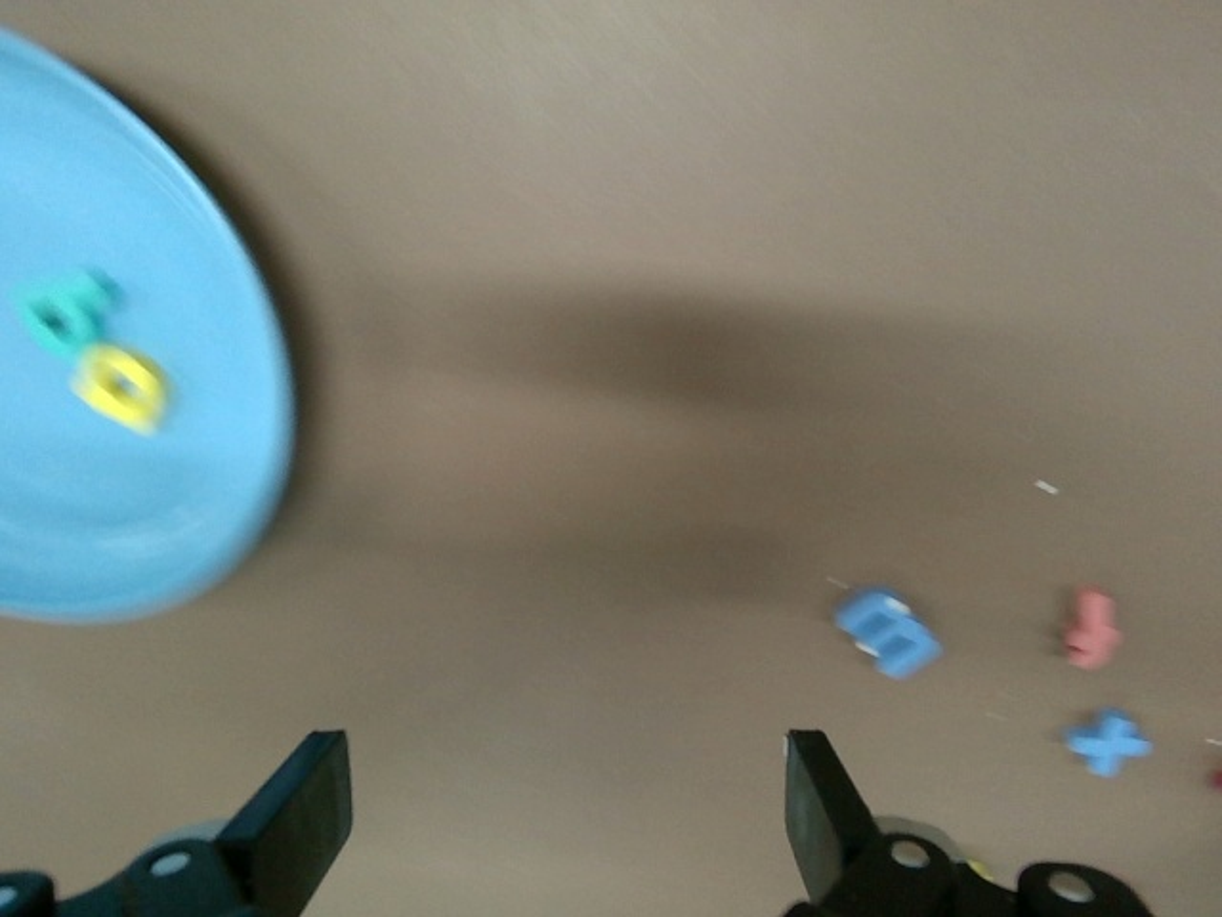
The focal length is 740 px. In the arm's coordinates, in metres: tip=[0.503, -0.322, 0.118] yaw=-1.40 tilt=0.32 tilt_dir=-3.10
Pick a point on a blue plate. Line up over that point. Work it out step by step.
Blue plate: pixel (121, 520)
Going straight down, the gripper lands at: (602, 502)
Offset right in the image ≈ -0.182 m
Offset up in the image ≈ -0.003 m
Image right, in the arm's axes = (cos(yaw), sin(yaw)) = (cos(-1.40), sin(-1.40)) = (0.170, -0.985)
Image up, in the arm's axes = (-sin(yaw), cos(yaw)) = (0.985, 0.170)
Move = offset right × image right + offset up × image up = -0.182 × (0.170, -0.985) + (-0.003) × (0.985, 0.170) = (-0.034, 0.179) m
New position = tip + move = (0.503, -0.322) + (-0.034, 0.179) = (0.469, -0.143) m
Distance to move = √((-0.034)² + 0.179²) = 0.182 m
Lined up before moving (within 0.02 m)? 0.182 ≥ 0.02, so no
